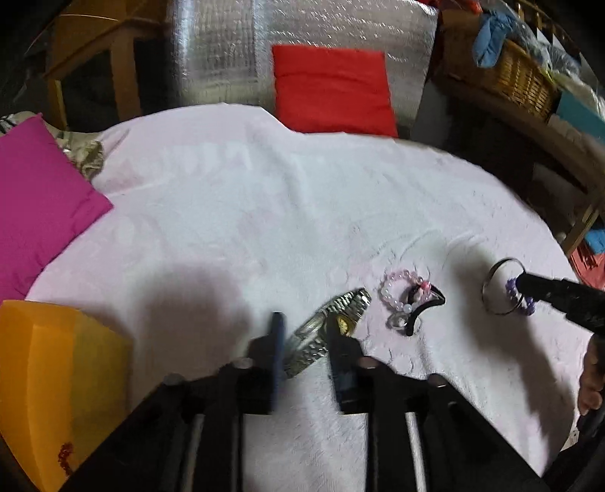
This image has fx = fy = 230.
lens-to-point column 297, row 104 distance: 0.570 m
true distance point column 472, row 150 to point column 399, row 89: 0.445 m
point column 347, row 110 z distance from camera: 0.587 m
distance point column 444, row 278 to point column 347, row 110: 0.602 m
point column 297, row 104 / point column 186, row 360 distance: 0.681 m
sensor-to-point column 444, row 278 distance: 0.210 m
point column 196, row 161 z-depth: 0.366 m
